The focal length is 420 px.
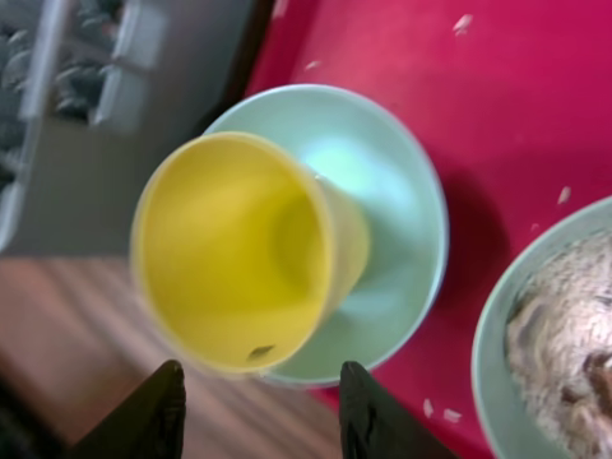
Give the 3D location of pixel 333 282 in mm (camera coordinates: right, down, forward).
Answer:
(7, 15, 117)

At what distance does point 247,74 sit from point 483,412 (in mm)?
189

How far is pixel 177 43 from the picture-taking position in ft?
0.620

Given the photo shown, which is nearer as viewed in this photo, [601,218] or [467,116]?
[601,218]

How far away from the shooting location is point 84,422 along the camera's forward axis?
0.281 metres

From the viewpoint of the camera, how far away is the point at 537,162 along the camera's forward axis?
0.582 ft

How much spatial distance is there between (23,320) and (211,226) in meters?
0.251

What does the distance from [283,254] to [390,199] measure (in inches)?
2.05

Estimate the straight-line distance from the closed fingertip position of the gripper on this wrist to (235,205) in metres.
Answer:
0.082

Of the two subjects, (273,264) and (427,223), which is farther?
(273,264)

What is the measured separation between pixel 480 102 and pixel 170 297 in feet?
0.498

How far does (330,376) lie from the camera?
0.158m

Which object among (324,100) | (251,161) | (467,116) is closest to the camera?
(251,161)

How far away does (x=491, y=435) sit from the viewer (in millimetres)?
148

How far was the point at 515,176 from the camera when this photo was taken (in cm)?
18.0

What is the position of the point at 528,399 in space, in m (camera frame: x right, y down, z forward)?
(0.085, 0.066, 0.169)

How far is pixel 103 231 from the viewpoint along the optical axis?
194mm

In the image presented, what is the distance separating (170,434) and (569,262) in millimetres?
155

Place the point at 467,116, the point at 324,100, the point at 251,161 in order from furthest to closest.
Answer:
the point at 467,116, the point at 324,100, the point at 251,161

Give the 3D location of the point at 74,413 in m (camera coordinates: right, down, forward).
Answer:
(-0.170, 0.135, 0.285)

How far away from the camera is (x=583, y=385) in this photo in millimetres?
161

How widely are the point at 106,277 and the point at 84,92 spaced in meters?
0.122

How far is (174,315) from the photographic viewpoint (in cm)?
14.4

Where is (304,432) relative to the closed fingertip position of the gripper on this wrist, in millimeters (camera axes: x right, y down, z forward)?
(9, 72, 123)

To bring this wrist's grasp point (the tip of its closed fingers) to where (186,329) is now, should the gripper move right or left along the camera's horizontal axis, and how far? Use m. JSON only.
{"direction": "left", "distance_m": 0.032}

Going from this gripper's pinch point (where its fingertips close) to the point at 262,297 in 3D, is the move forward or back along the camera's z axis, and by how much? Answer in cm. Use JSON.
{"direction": "forward", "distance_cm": 7.6}

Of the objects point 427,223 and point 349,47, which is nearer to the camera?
point 427,223
